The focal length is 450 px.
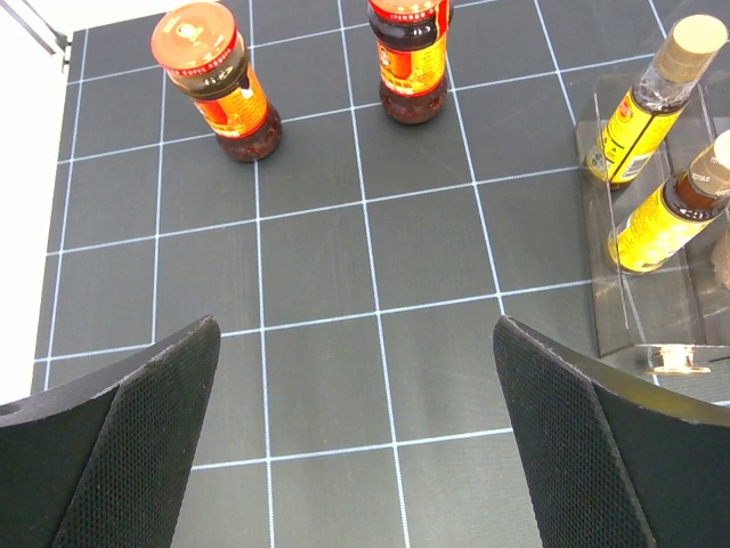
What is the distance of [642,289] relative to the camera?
365 mm

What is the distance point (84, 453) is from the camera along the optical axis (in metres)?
0.077

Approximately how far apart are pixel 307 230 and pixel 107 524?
1.139 feet

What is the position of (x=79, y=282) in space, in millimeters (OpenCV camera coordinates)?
(-280, 6, 433)

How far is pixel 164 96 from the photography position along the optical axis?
49.4cm

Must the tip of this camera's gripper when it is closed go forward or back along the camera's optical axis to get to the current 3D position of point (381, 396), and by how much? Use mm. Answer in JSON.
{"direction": "forward", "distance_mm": 216}

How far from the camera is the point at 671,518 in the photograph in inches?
2.69

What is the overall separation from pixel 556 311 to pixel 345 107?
0.928 ft

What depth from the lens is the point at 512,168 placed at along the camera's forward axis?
0.413 meters

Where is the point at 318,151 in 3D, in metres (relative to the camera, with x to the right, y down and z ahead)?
(-0.047, -0.124, 0.445)

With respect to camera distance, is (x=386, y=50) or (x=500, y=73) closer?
(x=386, y=50)

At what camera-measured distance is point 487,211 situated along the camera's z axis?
0.403 metres

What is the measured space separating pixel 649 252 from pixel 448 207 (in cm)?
16.3

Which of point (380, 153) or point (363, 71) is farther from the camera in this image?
point (363, 71)

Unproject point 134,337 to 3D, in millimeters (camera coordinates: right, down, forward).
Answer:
(-213, 56, 408)

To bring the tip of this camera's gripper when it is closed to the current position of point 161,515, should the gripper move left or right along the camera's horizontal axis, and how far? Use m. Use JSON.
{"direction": "left", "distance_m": 0.046}

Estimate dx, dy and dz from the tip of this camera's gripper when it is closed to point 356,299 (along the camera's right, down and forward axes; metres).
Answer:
(-0.005, 0.002, 0.244)

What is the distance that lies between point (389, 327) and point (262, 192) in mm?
183

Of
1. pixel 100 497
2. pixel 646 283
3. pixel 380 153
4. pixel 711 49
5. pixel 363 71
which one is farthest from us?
pixel 363 71

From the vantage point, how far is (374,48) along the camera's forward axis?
18.79 inches

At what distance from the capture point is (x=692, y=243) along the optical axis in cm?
37.1

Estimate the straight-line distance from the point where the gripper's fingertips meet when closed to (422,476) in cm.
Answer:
24.0

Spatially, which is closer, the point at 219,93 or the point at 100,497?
the point at 100,497

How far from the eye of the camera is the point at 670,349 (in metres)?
0.307

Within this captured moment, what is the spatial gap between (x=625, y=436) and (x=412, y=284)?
313mm

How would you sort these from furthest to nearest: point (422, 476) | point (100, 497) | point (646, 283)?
point (646, 283), point (422, 476), point (100, 497)

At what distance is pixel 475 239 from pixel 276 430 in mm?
235
